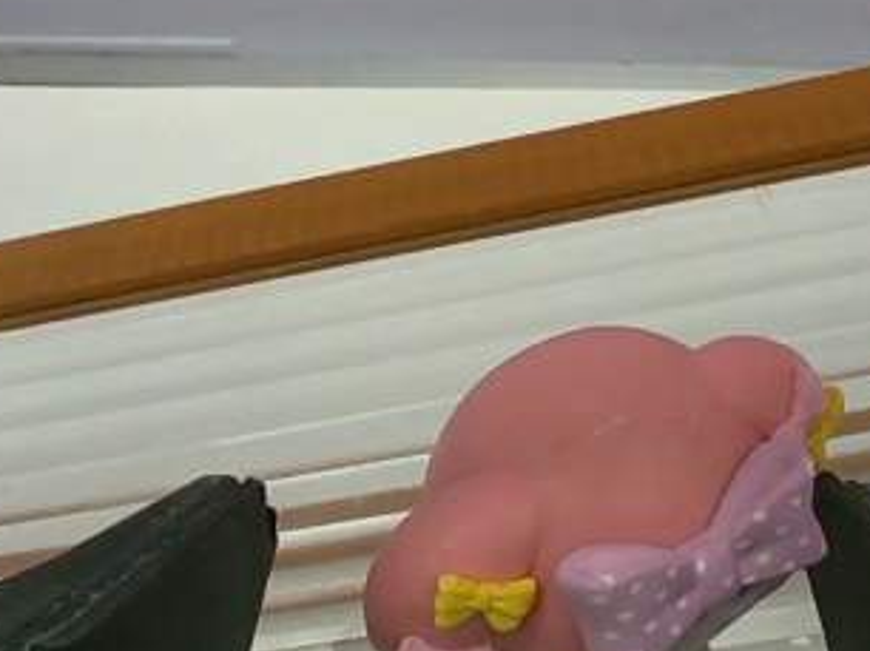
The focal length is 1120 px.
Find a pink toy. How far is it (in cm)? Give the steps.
Location: (615, 504)
Opposite edges: (431, 467), (809, 564)
Span in pixels = sqrt((809 - 431)^2 + (564 - 467)^2) = 390 px
Physical span: about 4.1 cm
Distance from the camera = focal length * physical span / span in pixels = 1120 * 4.1 / 390 = 11.8 cm
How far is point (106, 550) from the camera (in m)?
0.11
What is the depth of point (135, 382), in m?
0.21
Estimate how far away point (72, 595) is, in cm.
9.8
